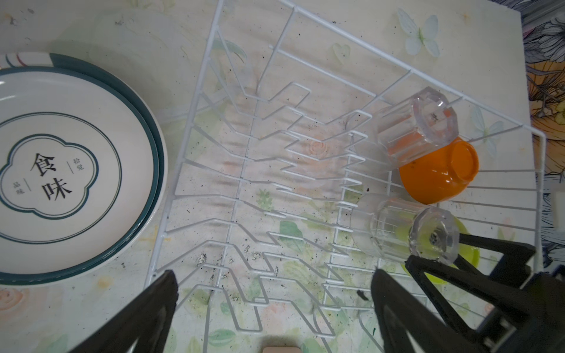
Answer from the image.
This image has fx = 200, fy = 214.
Operator: Should you shift left or right to be lined up with the orange bowl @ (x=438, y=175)?
Robot: right
Operator: How far must the end effector move forward until its tips are level with the white teal-rimmed plate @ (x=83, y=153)? (Unit: cm) A rough figure will do. Leave out the unit.
Robot: 13
Operator: Could you work out how far sideways the hand has to go to line up with the white teal-rimmed plate? (Unit: cm) A rough figure will do.
Robot: left 19
Operator: Teleop check — nudging the hand 44 cm forward, would it still be short of the orange bowl? Reply YES or NO.
Robot: NO
Operator: quick one: wrist camera frame, up or down for the fingers to point at the white teal-rimmed plate
Robot: up
